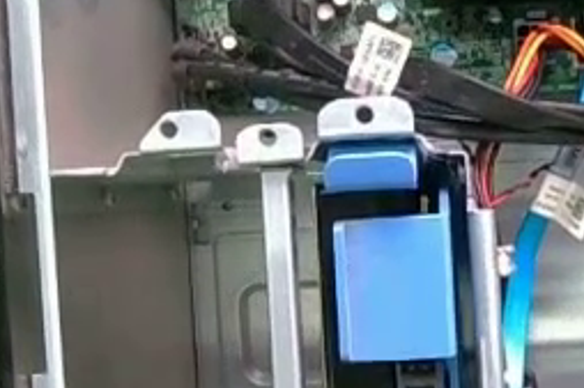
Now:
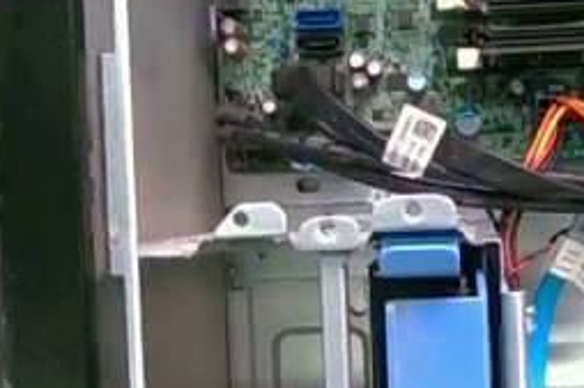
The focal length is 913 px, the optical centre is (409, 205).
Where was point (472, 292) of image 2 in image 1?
[433, 210]
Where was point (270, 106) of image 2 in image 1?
[230, 42]
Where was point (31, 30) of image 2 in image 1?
out of view
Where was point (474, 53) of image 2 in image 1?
out of view
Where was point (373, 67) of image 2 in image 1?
out of view
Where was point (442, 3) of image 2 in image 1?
out of view
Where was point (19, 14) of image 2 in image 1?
out of view
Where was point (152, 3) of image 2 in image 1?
out of view
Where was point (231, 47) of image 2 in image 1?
out of view
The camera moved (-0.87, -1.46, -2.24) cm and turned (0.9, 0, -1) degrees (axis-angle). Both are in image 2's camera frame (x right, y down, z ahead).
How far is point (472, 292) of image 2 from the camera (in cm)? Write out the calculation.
In image 1: (433, 210)
Lens distortion: small
With the camera's turn undone = (433, 210) rotated by (-0.9, 0, 1) degrees = (433, 225)
Disparity in y = 225 - 292 = -67 px
Pixels from centre = 225 - 205 = 20 px
Depth = (focal length × move down - pixels from centre × move ahead) / disparity = (913 × (-1.46) - 20 × (-2.24)) / (-67) = (-1332.98 - (-44.8)) / (-67) = -1288.18 / (-67) = 19.2 cm
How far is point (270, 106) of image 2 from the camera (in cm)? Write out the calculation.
In image 1: (230, 42)
Lens distortion: small
With the camera's turn undone = (230, 42) rotated by (-0.9, 0, 1) degrees = (233, 54)
Disparity in y = 54 - 106 = -52 px
Pixels from centre = 54 - 205 = -151 px
Depth = (focal length × move down - pixels from centre × move ahead) / disparity = (913 × (-1.46) - (-151) × (-2.24)) / (-52) = (-1332.98 - 338.24) / (-52) = -1671.22 / (-52) = 32.1 cm
